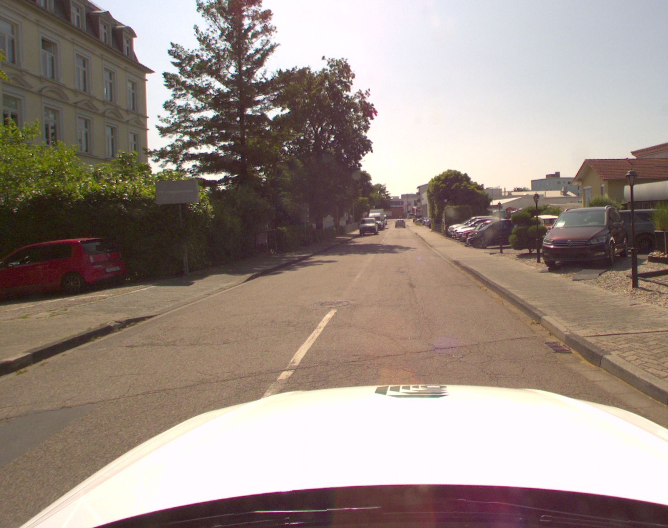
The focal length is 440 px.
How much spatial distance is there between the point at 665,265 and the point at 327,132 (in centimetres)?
2517

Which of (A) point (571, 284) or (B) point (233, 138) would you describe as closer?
(A) point (571, 284)

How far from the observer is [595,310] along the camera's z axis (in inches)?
252

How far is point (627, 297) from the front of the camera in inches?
283

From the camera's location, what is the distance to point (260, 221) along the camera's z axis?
68.6ft

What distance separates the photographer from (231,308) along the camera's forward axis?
863 cm

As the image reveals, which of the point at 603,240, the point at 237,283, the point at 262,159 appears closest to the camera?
the point at 603,240

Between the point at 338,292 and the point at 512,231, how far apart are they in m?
9.23

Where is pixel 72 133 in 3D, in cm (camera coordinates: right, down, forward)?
(-1458, -748, 2706)

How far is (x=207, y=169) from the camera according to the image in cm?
2462

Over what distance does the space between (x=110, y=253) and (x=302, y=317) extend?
8308mm

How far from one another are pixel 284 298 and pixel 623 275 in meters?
7.55

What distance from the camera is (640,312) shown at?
19.7 feet

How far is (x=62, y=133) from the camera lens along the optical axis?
26386mm

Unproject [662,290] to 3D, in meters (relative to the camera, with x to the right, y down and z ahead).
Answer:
(5.95, 0.51, 7.16)

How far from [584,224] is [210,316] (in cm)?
976

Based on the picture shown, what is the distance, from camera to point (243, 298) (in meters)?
9.81

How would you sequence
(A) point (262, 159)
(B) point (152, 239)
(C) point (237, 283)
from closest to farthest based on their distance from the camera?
(C) point (237, 283)
(B) point (152, 239)
(A) point (262, 159)

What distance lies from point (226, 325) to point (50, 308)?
4.05 meters

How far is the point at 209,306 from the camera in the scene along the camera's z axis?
9.11m

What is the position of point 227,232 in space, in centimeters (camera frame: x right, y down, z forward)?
(-391, -125, 1757)

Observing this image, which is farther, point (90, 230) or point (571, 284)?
point (90, 230)
